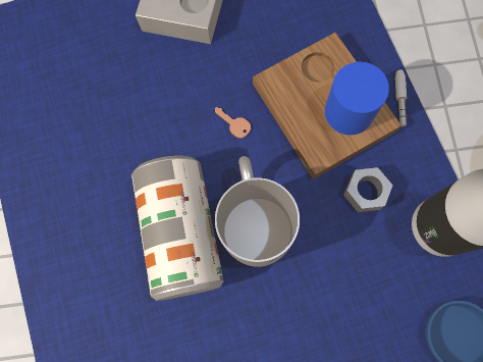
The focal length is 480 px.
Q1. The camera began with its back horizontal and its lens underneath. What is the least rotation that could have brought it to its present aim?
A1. roughly 14 deg

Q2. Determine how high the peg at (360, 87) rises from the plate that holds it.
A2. roughly 0.06 metres

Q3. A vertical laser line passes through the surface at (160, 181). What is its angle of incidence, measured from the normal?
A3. roughly 4 deg

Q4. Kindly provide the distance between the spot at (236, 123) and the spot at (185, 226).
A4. roughly 0.14 metres

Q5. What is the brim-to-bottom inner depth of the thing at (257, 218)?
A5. roughly 0.07 metres

